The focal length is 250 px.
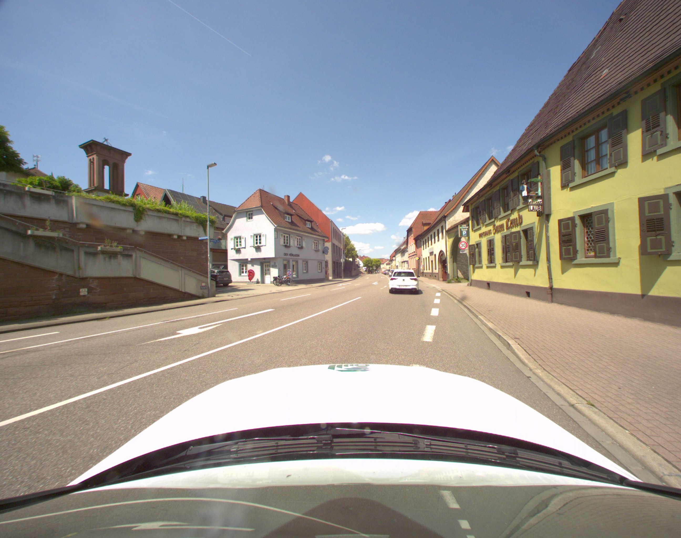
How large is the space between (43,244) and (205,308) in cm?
601

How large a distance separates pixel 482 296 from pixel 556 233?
4185 mm

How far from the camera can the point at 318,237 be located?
32016 mm

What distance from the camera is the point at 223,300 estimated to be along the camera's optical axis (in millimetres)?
14516

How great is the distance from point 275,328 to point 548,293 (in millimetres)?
9665

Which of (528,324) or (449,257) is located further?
(449,257)

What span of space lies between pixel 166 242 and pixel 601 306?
21155mm

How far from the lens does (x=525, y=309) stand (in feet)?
27.1

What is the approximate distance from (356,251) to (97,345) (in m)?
69.1

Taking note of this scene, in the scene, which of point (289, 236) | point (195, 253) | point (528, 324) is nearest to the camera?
point (528, 324)

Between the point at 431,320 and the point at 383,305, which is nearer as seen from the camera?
the point at 431,320

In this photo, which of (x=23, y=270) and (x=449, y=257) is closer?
(x=23, y=270)

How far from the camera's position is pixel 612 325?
605 cm

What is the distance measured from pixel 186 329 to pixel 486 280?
1554 cm

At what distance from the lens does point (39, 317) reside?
949 centimetres

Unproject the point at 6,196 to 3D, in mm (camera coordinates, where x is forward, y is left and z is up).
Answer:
(10464, 13916, 2868)

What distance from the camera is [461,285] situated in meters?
19.7

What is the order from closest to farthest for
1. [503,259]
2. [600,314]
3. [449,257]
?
[600,314] → [503,259] → [449,257]

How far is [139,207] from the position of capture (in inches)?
576

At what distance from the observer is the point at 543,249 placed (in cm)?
971

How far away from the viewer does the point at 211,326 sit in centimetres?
695

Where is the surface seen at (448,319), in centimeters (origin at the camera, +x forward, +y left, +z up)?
(769, -311, -153)

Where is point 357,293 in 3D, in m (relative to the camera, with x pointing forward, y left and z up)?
(15.79, -0.77, -1.59)
